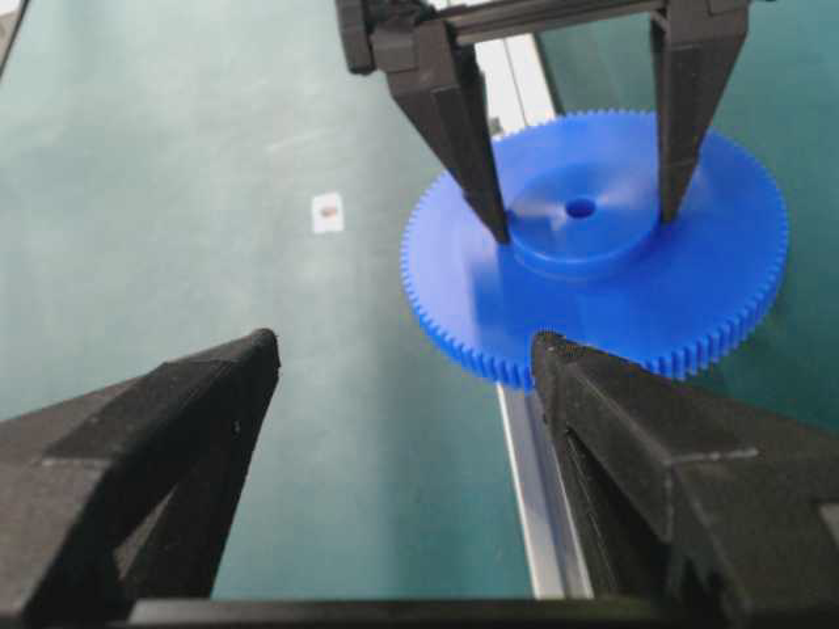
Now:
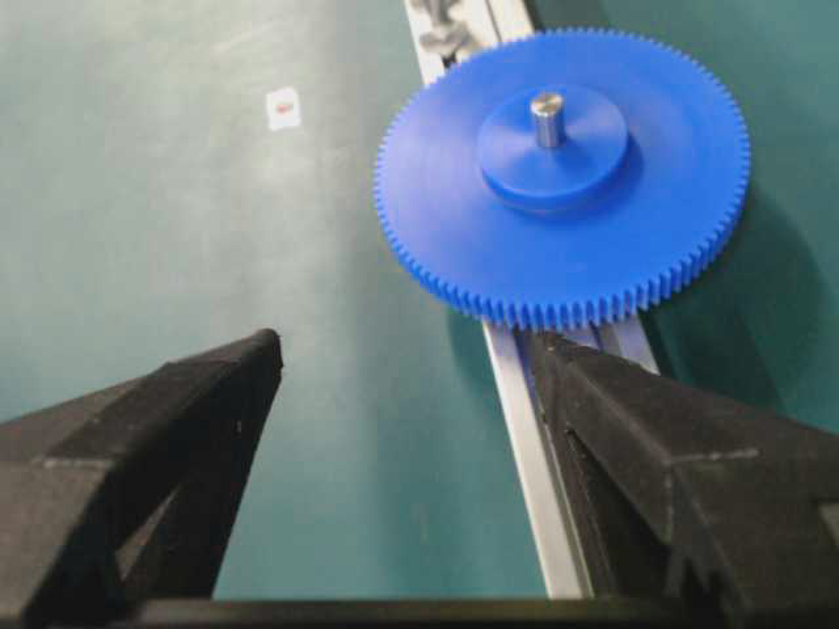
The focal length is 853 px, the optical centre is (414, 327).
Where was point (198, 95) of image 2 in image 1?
[246, 190]
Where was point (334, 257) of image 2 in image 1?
[367, 362]
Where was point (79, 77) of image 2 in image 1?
[133, 162]
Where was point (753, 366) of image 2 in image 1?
hidden
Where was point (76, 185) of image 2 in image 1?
[122, 266]
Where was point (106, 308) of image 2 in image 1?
hidden
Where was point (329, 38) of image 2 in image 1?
[375, 149]
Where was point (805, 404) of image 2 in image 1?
hidden
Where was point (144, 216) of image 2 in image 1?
[186, 304]
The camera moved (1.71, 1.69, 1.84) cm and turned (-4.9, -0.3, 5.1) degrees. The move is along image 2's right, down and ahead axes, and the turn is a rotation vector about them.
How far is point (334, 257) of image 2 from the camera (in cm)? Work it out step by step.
Match in image 1: (367, 362)
Lens distortion: small
Without the rotation = (367, 362) rotated by (4.9, 0.3, -5.1) degrees = (372, 293)
Parallax in x = 372 - 334 = 38 px
Pixels from centre = 372 - 414 = -42 px
Depth = (focal length * move right - pixels from centre * move ahead) / parallax = (853 * 1.71 - (-42) * 1.84) / 38 = (1458.63 - (-77.28)) / 38 = 1535.91 / 38 = 40.4 cm
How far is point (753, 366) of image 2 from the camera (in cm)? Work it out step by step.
Match in image 1: hidden, so can't triangulate
Depth by eye: about 33.5 cm
